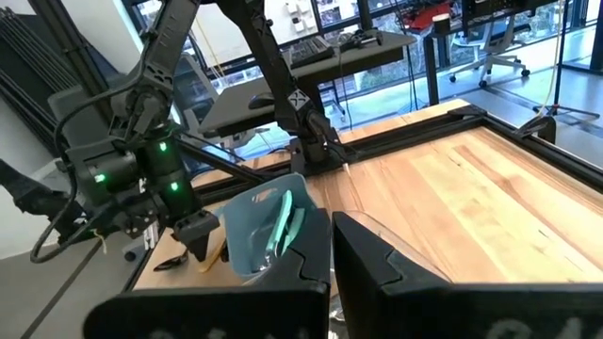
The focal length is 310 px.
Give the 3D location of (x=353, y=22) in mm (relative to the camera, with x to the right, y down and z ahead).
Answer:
(506, -1610, 3323)

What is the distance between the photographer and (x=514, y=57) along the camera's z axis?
3.130m

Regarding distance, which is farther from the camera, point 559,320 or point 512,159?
point 512,159

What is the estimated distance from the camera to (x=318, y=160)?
0.679 m

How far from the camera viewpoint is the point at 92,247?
238.7 centimetres

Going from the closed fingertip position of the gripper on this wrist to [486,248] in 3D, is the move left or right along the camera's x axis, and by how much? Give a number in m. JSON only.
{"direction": "right", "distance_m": 0.219}

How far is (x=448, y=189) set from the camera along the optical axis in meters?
0.507

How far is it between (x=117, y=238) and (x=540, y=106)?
3.511m

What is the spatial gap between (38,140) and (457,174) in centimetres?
316.7

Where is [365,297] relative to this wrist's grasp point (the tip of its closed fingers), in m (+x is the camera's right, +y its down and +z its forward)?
(0.002, 0.010, -0.043)

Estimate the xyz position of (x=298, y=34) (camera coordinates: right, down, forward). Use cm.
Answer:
(-9.5, -138.0, 311.0)

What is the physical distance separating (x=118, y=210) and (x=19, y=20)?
9.293ft

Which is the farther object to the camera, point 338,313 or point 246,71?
point 246,71

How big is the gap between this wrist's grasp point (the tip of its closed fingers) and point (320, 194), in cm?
49.7

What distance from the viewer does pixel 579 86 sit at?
250.7 cm

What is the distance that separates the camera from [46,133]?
238.6cm

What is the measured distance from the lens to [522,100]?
8.417ft

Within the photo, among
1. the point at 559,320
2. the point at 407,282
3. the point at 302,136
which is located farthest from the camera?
the point at 302,136

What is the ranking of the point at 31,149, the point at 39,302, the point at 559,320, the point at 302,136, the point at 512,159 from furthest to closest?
the point at 31,149
the point at 39,302
the point at 302,136
the point at 512,159
the point at 559,320

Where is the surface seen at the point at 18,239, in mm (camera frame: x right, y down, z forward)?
(-2390, 583, 2493)

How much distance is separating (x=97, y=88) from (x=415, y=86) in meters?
3.157

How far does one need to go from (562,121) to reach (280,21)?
2511 mm

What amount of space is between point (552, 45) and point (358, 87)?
2.143 m

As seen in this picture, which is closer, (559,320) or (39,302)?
(559,320)

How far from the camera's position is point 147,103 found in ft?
1.340

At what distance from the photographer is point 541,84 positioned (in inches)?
107.22

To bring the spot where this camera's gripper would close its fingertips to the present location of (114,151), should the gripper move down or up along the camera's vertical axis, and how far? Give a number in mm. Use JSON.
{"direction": "up", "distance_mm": 42}
